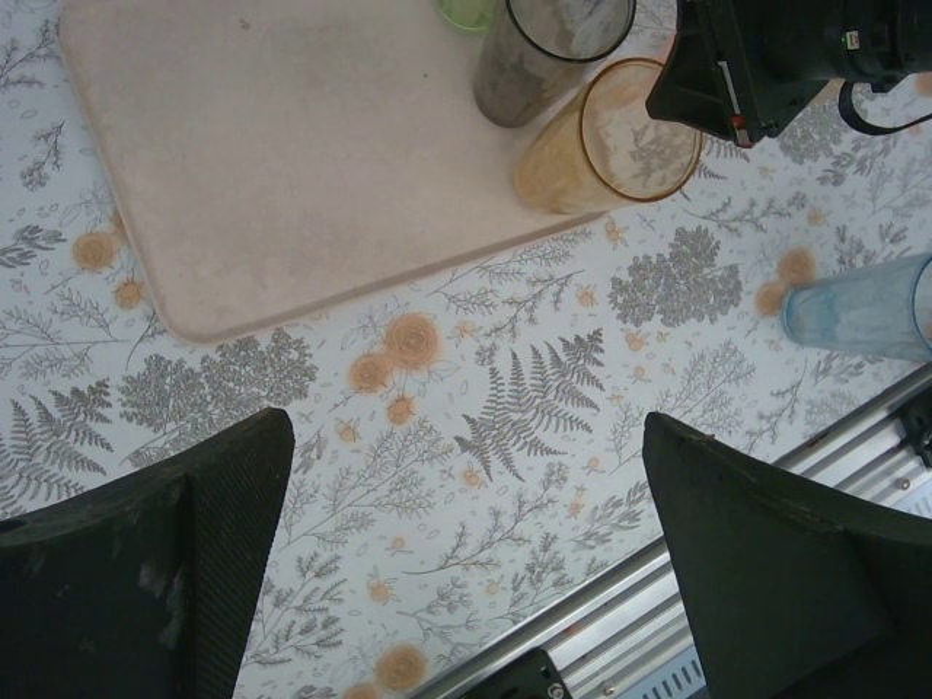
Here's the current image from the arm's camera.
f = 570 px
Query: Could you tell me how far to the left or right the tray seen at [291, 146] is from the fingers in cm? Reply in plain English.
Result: My estimate is 13.6 centimetres to the left.
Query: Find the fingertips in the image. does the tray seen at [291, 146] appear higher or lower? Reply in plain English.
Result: In the image, the tray seen at [291, 146] appears higher than the fingertips.
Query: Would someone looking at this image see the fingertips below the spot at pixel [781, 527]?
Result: No.
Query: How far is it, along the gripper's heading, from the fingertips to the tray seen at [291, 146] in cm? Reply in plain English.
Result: Estimated 32.1 centimetres.
